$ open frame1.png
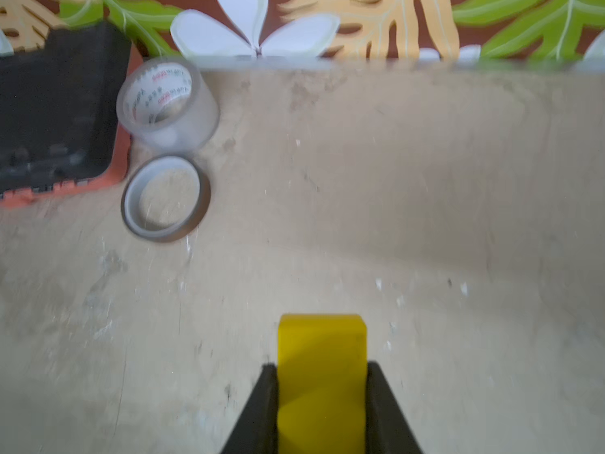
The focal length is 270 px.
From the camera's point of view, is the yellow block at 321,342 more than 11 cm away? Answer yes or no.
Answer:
no
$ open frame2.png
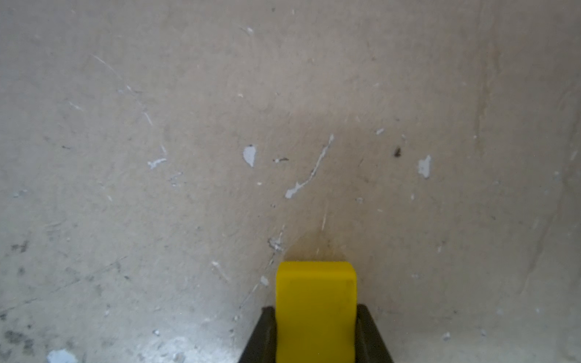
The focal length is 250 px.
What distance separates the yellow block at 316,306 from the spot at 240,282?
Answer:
approximately 3.5 cm
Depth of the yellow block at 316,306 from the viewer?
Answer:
approximately 8.2 cm
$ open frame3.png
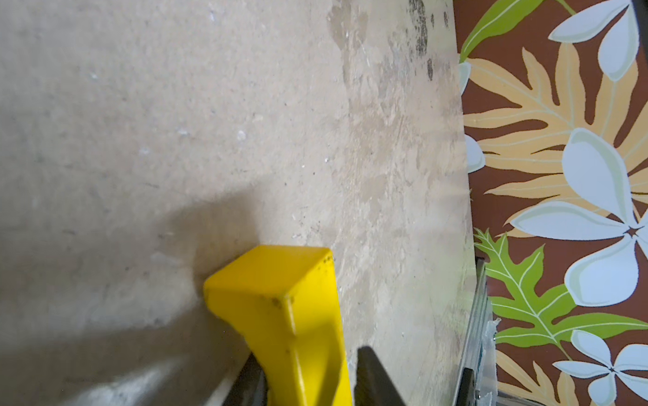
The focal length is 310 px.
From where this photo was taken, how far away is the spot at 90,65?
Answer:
approximately 6.7 cm
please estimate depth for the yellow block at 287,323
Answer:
approximately 7.5 cm
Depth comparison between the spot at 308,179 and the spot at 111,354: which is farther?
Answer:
the spot at 308,179
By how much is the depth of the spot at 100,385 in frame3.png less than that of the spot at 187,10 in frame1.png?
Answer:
27.2 cm
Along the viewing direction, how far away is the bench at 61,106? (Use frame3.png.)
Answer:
approximately 6.3 cm
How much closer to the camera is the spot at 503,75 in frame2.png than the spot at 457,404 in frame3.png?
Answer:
28.2 cm
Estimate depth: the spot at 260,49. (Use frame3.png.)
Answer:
approximately 11.1 cm
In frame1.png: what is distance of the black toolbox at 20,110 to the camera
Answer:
approximately 30.6 cm
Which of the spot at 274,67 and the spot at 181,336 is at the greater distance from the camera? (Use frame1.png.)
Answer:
the spot at 274,67
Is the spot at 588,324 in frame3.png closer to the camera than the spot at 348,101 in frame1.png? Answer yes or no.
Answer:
no
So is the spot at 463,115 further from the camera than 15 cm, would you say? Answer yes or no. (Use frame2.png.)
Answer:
no
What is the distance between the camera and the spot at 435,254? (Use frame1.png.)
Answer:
approximately 24.2 cm
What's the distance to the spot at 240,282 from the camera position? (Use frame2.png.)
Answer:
approximately 10.2 cm
